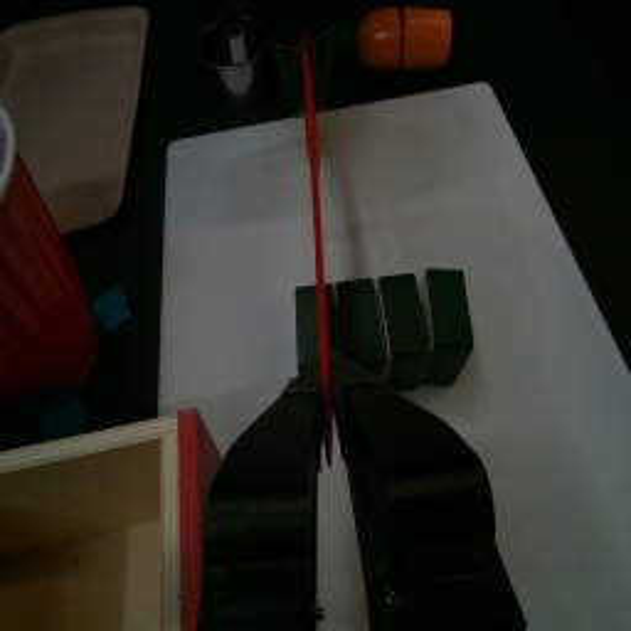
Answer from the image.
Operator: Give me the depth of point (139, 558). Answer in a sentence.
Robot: Along the camera's viewing axis, point (139, 558) is 19 centimetres out.
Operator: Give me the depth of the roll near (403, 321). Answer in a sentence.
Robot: Along the camera's viewing axis, the roll near (403, 321) is 19 centimetres out.
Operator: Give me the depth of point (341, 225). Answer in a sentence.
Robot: Along the camera's viewing axis, point (341, 225) is 27 centimetres out.
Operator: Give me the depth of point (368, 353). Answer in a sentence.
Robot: Along the camera's viewing axis, point (368, 353) is 19 centimetres out.
